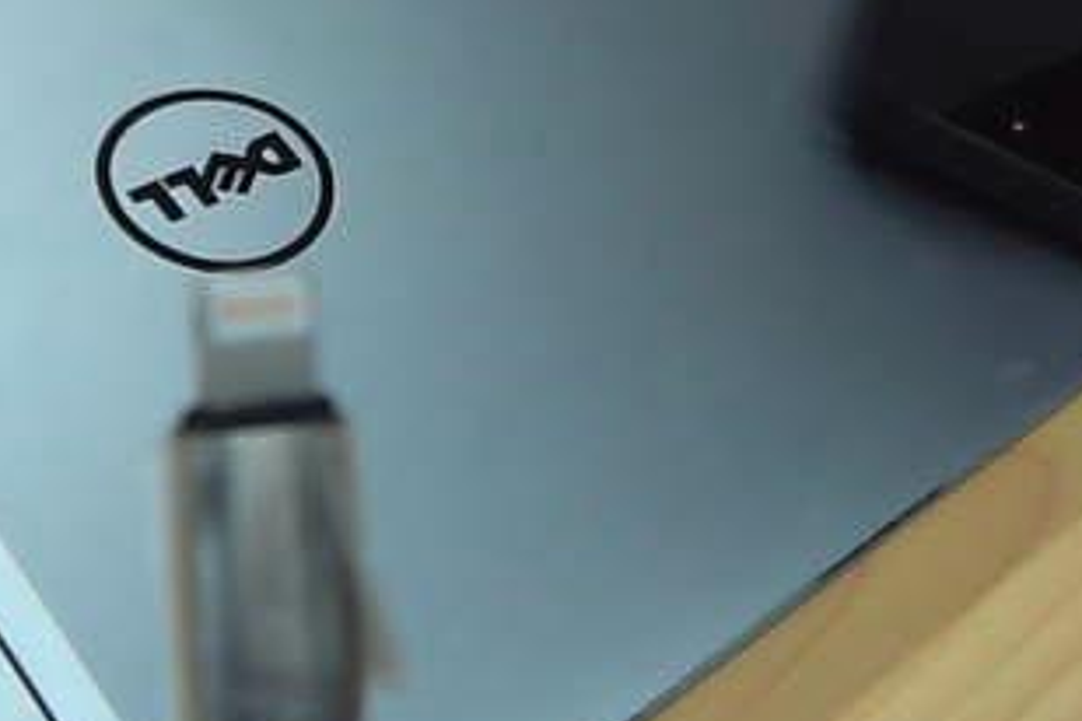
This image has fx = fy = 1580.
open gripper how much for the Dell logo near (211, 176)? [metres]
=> 0.039
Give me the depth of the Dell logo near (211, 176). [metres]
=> 0.271
